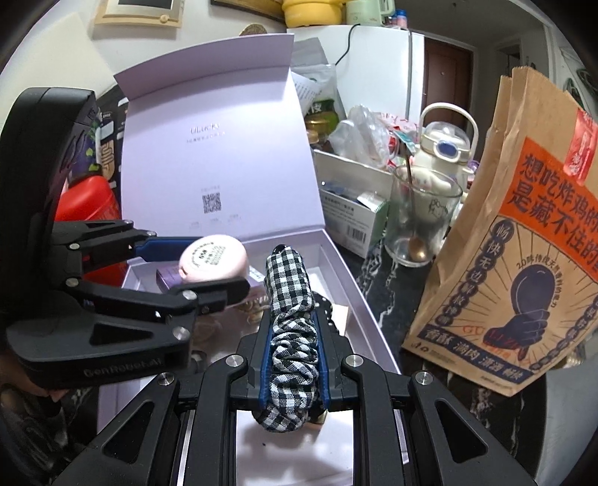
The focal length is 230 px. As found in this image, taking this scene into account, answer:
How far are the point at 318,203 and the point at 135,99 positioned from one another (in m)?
0.29

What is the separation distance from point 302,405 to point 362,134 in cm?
33.5

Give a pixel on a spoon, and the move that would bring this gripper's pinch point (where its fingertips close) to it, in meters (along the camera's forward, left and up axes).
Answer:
(418, 250), offset (0.131, -0.155, 0.043)

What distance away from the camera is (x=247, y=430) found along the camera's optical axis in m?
0.14

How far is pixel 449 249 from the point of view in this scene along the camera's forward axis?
17.4 centimetres

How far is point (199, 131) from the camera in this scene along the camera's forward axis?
0.21m

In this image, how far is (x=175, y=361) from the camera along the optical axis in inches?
3.09

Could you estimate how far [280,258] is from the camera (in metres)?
0.12

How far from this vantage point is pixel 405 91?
589 millimetres

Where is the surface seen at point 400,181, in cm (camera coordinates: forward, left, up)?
(21.8, -11.3, 7.9)

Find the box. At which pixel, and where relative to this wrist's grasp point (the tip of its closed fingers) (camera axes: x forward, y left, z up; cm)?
[359, 299], offset (4.9, -5.1, 0.1)

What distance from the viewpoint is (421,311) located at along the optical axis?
18.1 centimetres

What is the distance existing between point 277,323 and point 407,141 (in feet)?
1.98

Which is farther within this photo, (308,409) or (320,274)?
(320,274)

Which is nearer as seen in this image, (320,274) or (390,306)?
(390,306)

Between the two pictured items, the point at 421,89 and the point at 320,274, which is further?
the point at 421,89

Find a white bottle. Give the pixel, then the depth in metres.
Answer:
[447, 150], 0.238 metres

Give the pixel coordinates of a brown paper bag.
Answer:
(523, 239)

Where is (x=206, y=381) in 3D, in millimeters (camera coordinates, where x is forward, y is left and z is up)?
(66, 30, -43)

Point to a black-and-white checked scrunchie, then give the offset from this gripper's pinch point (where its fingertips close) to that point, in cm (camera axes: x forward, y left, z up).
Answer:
[292, 322], offset (-3.2, 0.2, 0.8)

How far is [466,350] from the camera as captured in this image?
14.1 cm

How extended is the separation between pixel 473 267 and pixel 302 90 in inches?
14.96
